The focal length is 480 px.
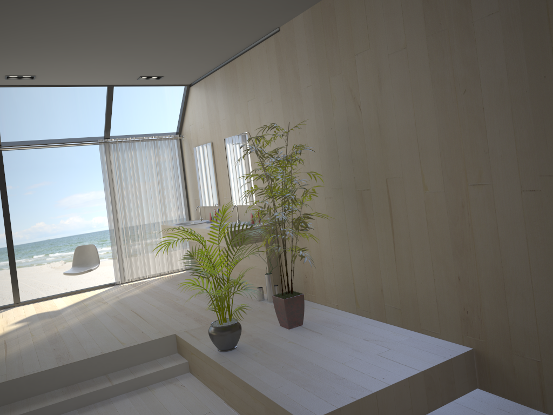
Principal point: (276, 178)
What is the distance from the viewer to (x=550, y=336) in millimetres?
2706

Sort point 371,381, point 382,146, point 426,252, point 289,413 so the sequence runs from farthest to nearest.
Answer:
point 382,146 → point 426,252 → point 371,381 → point 289,413

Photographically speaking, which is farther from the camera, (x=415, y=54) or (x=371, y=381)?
(x=415, y=54)

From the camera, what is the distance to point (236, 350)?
12.0 ft

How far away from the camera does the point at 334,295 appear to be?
4440 millimetres

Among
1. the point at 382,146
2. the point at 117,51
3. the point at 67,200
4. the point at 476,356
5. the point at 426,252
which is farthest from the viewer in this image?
the point at 67,200

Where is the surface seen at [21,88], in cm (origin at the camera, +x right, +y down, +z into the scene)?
(-830, -295, 1559)

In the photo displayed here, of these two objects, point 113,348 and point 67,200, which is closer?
point 113,348

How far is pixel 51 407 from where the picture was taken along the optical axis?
137 inches

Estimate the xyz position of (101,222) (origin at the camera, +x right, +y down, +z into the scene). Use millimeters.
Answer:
(-5996, 1494, 16406)

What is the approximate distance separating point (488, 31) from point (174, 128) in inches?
599

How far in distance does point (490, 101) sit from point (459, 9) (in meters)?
0.62

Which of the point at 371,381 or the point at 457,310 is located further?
the point at 457,310

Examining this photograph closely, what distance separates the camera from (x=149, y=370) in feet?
12.8

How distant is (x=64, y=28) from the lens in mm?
4095

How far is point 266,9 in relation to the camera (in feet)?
13.9

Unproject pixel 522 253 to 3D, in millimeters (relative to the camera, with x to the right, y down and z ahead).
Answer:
(1440, 438, 2799)

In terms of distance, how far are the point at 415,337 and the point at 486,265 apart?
32.5 inches

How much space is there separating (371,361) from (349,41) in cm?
243

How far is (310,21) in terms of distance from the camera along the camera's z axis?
14.1 ft

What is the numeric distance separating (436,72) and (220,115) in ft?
11.4

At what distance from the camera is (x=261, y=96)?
5.21 metres

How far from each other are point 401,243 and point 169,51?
3.18 m
